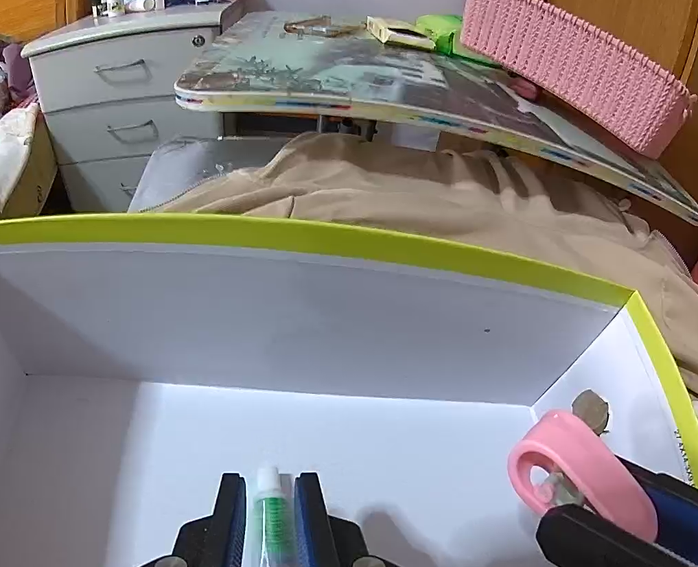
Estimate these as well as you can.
Let me know the depth of the surface at (208, 436). (in inches) 6.4
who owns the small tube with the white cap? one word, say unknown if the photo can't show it unknown
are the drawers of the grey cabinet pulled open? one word no
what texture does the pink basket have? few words woven, braided-looking
